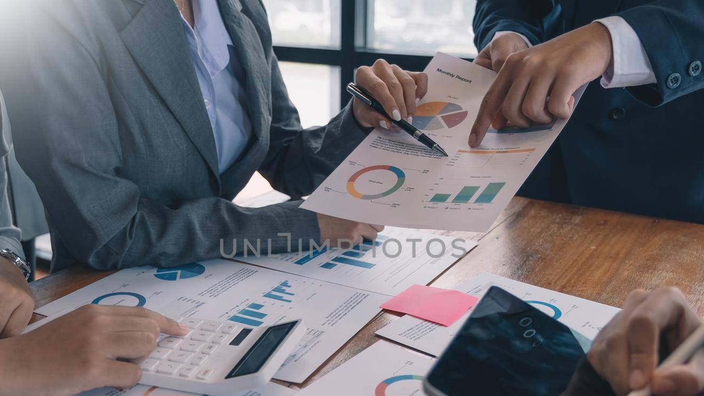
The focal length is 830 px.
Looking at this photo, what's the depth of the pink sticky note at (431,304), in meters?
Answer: That's 0.691 meters.
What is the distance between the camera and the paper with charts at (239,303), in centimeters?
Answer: About 69.5 centimeters.
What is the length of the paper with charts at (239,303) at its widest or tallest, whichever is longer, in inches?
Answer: It measures roughly 11.2 inches.
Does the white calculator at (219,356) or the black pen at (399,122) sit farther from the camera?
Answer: The black pen is further away.
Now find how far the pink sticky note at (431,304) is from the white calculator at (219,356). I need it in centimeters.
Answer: About 19.2 centimeters apart.
